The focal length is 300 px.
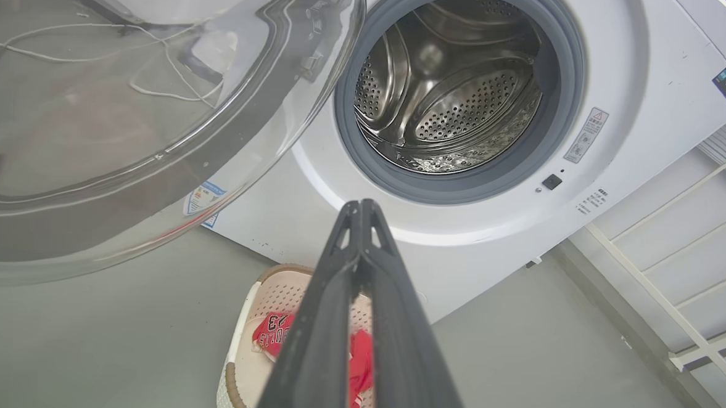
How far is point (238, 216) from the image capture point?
1.922ft

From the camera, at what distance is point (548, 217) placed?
50.1cm

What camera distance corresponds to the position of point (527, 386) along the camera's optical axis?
863mm

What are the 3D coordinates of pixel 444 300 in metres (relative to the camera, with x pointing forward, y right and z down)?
(0.663, 0.177, 0.210)

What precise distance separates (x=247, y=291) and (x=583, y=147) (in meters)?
0.638

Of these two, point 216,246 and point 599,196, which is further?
point 216,246

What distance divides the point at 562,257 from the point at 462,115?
4.070 feet

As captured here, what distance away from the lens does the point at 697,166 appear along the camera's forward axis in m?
1.381

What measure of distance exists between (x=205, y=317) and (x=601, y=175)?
27.14 inches

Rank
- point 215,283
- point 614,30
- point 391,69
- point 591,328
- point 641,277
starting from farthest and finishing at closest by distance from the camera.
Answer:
point 641,277 → point 591,328 → point 391,69 → point 215,283 → point 614,30

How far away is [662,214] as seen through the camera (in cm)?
150.7

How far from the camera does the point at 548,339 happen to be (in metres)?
1.080

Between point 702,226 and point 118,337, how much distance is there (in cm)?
226.2

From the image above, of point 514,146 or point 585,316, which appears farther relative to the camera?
point 585,316

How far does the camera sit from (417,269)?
60.9 centimetres

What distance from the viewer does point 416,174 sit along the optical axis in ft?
1.730

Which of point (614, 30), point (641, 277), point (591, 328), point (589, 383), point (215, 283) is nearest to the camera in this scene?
point (614, 30)

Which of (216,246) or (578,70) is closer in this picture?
(578,70)

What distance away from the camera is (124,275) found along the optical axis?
0.514m

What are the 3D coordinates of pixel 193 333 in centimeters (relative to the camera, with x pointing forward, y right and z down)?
(51.4, -28.5, 21.8)

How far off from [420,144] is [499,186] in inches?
16.36

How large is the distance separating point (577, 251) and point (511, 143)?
1.621m

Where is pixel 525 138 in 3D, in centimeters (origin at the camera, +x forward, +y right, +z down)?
(46.7, 25.5, -10.4)
